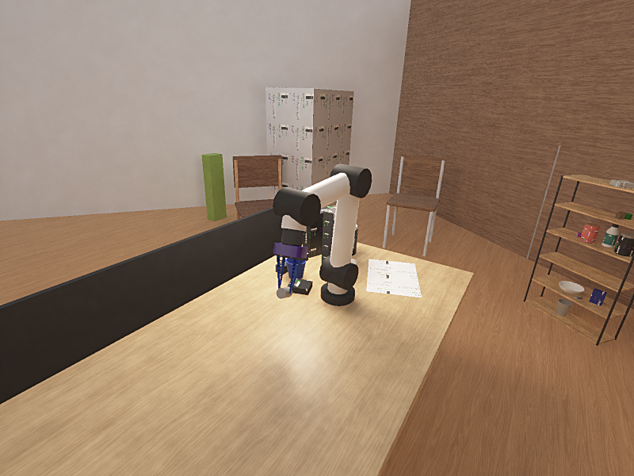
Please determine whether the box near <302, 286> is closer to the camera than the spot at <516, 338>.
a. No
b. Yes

b. Yes

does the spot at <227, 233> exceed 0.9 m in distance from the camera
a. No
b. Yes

b. Yes

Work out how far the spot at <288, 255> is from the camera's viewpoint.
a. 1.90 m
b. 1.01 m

b. 1.01 m

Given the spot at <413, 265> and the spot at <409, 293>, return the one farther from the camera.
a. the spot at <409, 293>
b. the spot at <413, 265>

b. the spot at <413, 265>

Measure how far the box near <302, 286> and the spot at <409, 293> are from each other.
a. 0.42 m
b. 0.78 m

a. 0.42 m

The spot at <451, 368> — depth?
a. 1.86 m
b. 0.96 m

a. 1.86 m

